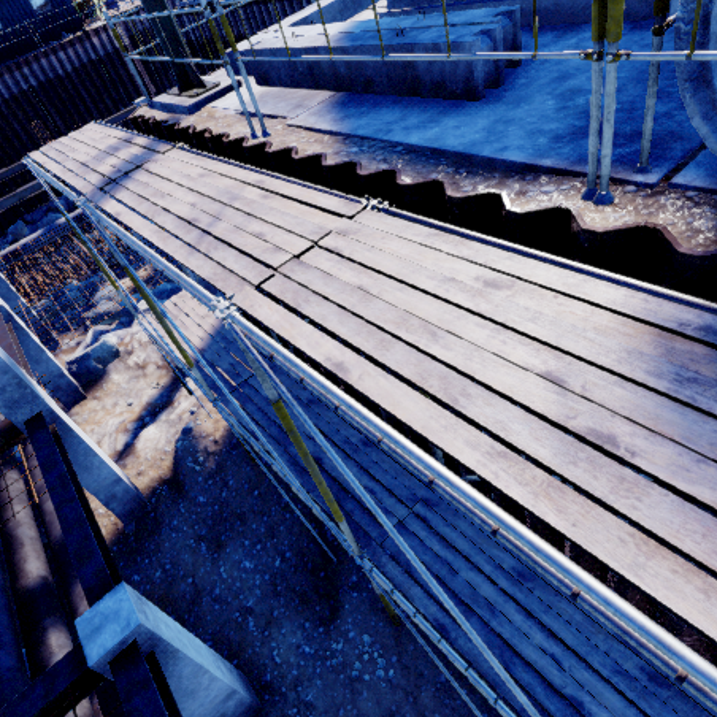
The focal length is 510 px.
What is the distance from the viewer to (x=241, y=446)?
1047 centimetres

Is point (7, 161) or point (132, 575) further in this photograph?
point (7, 161)

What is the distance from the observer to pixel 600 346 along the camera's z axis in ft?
8.03

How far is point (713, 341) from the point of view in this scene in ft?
7.57

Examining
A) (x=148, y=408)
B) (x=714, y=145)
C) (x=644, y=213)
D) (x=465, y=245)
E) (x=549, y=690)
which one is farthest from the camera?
(x=148, y=408)

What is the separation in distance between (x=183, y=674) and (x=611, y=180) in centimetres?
680

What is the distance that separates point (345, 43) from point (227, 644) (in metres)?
9.17

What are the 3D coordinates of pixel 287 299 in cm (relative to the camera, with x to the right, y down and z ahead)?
(-49, -41, 340)

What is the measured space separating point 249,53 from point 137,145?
2123mm

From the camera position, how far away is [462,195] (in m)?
3.49

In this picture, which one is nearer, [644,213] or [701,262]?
[701,262]

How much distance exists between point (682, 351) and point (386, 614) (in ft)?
22.6

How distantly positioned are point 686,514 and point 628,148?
2524 mm

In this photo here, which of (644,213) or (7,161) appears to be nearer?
(644,213)

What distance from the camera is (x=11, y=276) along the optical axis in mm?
19438

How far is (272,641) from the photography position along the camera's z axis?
8433 millimetres

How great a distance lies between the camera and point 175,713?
5.11 meters

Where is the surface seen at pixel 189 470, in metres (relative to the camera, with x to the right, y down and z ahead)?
(-3.69, 2.41, 10.92)

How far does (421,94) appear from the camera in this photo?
5024mm

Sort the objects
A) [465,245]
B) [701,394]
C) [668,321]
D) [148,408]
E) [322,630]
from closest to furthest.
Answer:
[701,394] → [668,321] → [465,245] → [322,630] → [148,408]

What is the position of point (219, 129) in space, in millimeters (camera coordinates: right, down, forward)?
(-1823, -2998, 6416)

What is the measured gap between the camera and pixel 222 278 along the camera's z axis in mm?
3842

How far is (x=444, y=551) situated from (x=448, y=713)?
101 inches
